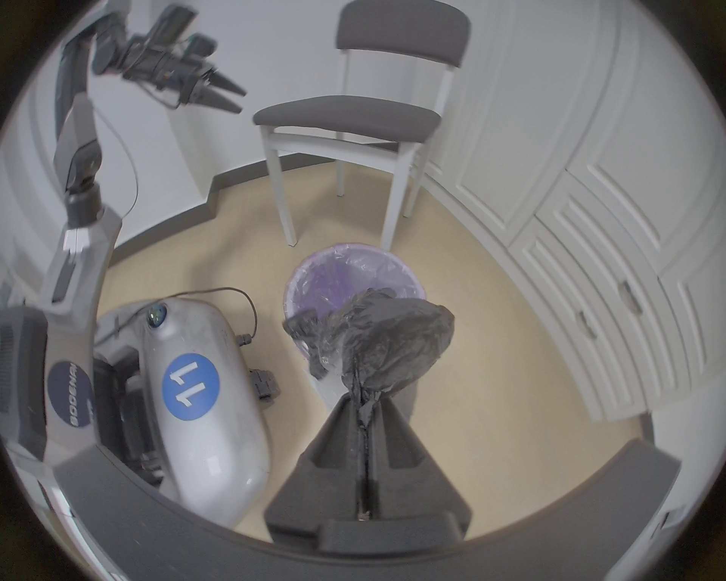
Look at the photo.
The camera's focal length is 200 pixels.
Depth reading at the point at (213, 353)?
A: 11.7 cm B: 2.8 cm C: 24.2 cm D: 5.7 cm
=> C
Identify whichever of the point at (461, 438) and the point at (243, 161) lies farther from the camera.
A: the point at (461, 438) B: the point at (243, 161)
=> B
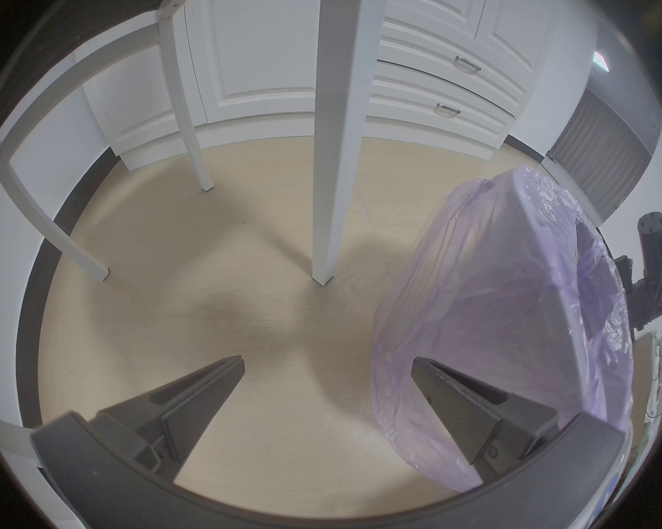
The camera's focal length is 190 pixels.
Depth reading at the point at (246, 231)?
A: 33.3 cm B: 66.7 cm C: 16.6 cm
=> A
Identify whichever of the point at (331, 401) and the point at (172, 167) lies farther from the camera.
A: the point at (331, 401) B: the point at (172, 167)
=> B
